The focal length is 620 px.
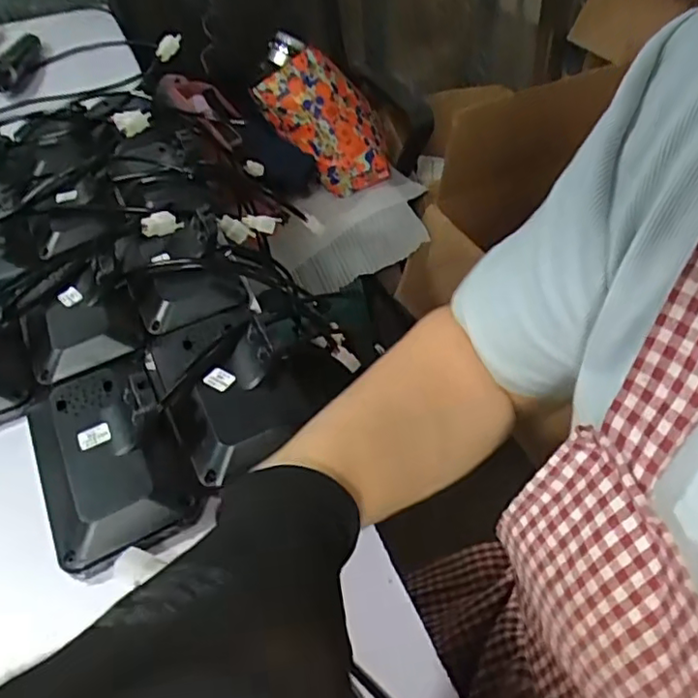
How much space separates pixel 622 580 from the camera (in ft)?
0.75

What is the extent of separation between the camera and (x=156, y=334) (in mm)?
526

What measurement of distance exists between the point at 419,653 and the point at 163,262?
1.255 ft

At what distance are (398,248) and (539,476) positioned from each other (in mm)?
957

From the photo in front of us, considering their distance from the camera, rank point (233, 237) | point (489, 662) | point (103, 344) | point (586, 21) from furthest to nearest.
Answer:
point (586, 21), point (233, 237), point (103, 344), point (489, 662)

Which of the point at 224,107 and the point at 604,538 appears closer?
the point at 604,538

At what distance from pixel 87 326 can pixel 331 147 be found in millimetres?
773

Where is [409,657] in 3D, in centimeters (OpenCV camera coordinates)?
(3.3, 17.0, 34.8)

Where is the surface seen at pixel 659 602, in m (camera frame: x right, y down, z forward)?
(0.107, 0.087, 0.216)

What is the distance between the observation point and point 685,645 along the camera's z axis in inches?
7.86

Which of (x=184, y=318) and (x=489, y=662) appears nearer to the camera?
(x=489, y=662)

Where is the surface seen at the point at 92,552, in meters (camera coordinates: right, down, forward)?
(-0.156, 0.124, 0.384)

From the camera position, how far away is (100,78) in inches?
39.62

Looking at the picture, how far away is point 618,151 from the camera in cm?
24.2

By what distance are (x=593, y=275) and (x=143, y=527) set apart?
0.30 meters

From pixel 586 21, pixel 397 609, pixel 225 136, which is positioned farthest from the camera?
pixel 586 21

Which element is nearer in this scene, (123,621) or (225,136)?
(123,621)

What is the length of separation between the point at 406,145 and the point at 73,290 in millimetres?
875

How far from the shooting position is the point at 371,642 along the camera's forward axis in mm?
356

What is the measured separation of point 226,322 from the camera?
1.654 feet

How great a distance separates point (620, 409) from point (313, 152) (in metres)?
1.05

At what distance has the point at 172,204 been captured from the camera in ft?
2.13

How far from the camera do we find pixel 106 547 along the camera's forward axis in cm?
38.7
